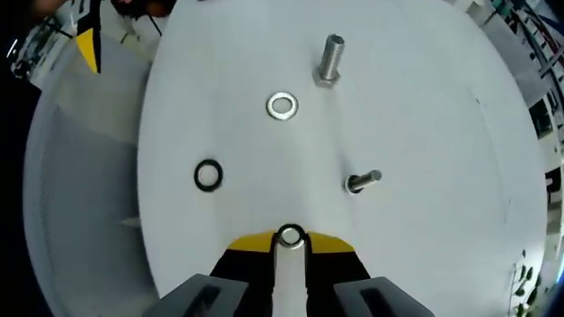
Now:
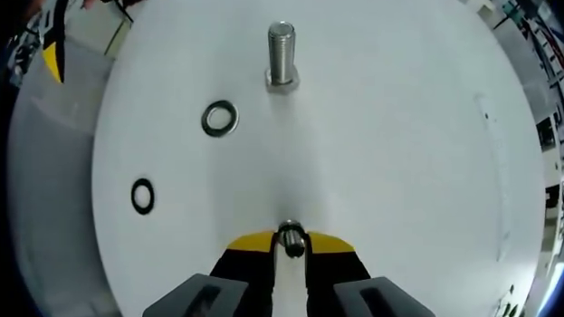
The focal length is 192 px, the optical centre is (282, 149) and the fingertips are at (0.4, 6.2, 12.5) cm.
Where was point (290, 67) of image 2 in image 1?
[335, 66]
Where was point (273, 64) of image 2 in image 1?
[324, 63]
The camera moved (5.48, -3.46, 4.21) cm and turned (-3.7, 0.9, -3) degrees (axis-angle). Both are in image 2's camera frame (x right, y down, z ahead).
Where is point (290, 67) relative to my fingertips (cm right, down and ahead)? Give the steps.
Same point in image 1: (335, 66)
Lens distortion: too large to triangulate
Depth ≈ 14.7 cm
Right of the camera ≈ 0.6 cm
Down from the camera ≈ -6.7 cm
Offset = (right, down, depth) - fingertips = (0.6, -6.7, 14.7) - (0.4, 6.2, 12.5) = (0.2, -12.9, 2.2) cm
If I closed now, would that point be between the fingertips? no
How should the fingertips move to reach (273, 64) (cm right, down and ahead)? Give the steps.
Same point in image 1: (324, 63)
Lens distortion: too large to triangulate
Depth ≈ 14.5 cm
Right of the camera ≈ -0.7 cm
Down from the camera ≈ -6.9 cm
Offset = (right, down, depth) - fingertips = (-0.7, -6.9, 14.5) - (0.4, 6.2, 12.5) = (-1.1, -13.1, 2.0) cm
If I closed now, would that point be between the fingertips? no
